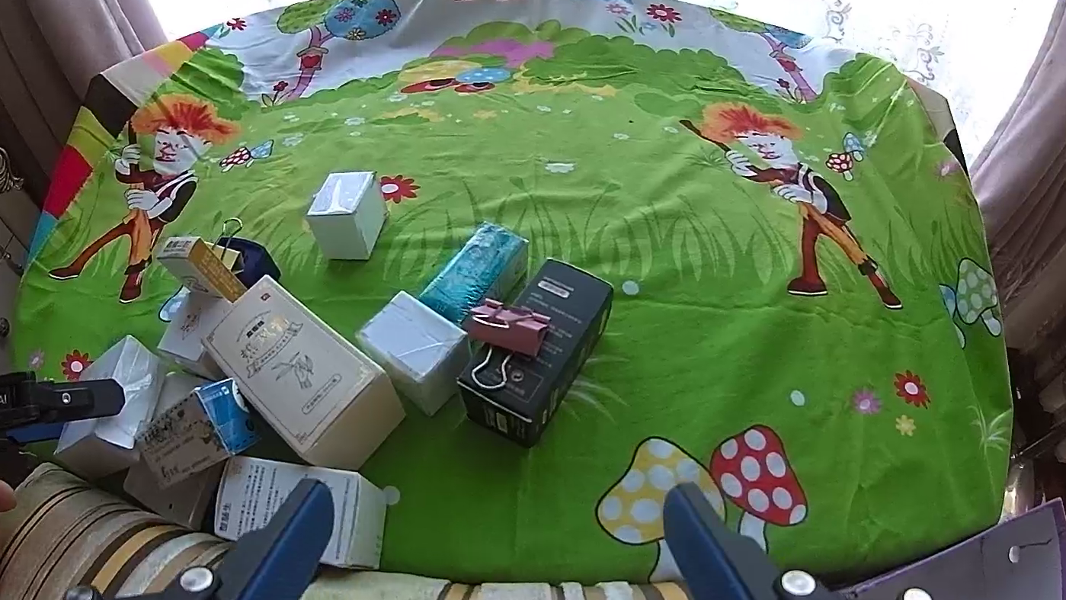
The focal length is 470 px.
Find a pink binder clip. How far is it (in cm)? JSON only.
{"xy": [508, 331], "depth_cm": 20.0}
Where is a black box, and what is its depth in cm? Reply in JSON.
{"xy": [537, 354], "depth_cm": 20.2}
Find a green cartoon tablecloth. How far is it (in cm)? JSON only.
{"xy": [645, 201], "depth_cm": 31.2}
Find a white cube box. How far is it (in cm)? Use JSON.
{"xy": [350, 211], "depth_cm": 26.0}
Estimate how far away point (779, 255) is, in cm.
28.4
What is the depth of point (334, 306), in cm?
27.6
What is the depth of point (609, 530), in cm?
20.3
